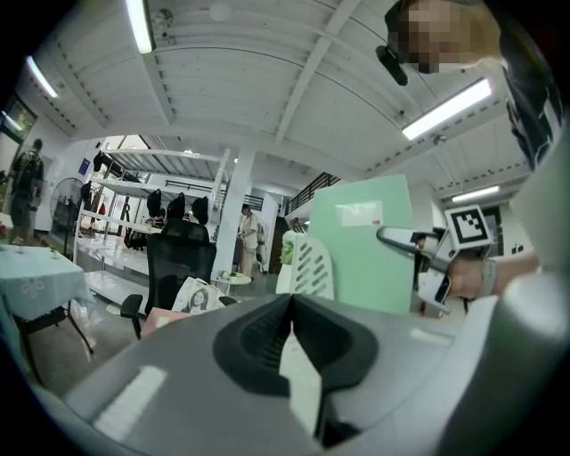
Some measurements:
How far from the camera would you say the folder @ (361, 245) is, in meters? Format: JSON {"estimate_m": 0.242}
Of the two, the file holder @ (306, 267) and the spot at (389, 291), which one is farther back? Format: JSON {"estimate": "file holder @ (306, 267)"}
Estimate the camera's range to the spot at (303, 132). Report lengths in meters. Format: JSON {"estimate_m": 1.853}
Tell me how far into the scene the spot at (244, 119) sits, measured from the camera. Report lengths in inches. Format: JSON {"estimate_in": 66.4}
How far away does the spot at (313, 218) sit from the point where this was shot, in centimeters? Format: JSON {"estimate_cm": 34.8}
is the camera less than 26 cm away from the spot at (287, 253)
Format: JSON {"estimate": false}
